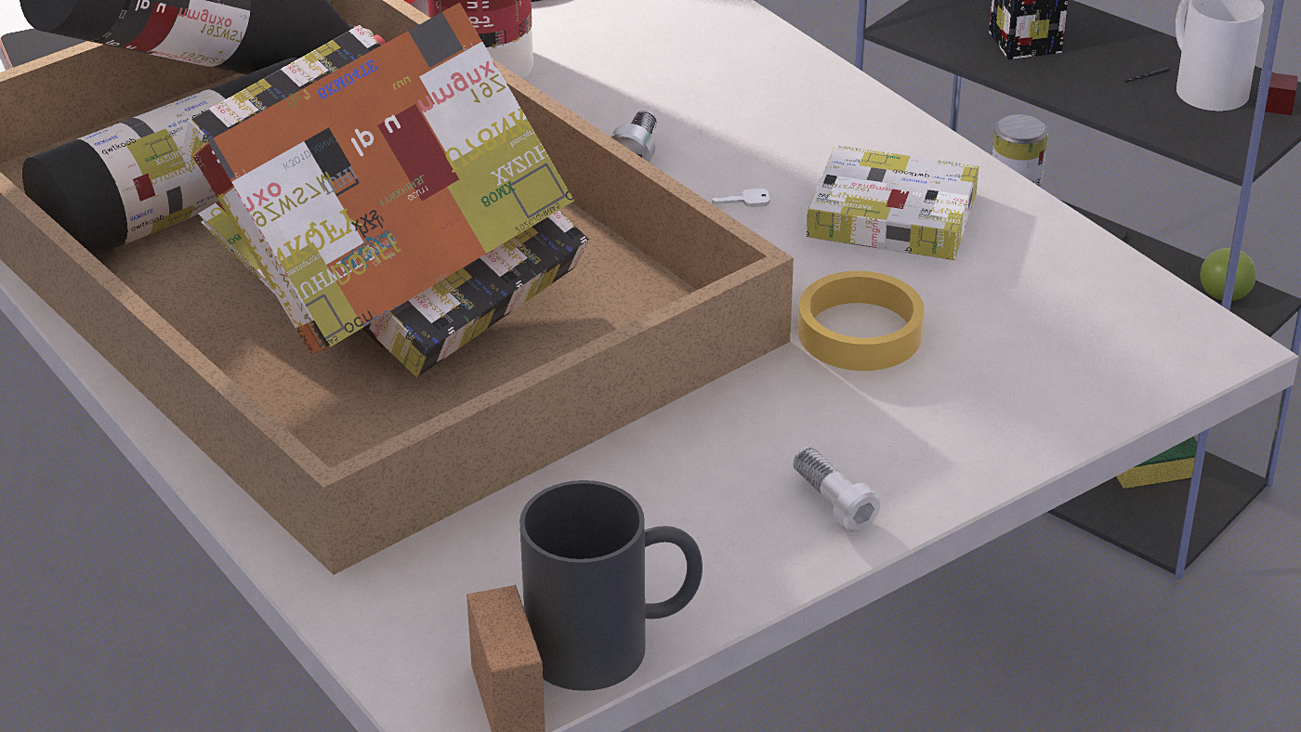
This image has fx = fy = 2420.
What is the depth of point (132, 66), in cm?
201.1
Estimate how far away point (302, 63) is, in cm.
180.4
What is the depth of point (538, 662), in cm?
142.9
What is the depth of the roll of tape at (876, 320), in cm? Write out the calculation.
Real size ≈ 9.1 cm
Endpoints: (798, 320), (923, 320)
Size in the image = 923 - 798 = 125 px
Distance = focal length * real size / size in the image = 2420 * 9.1 / 125 = 176.2 cm
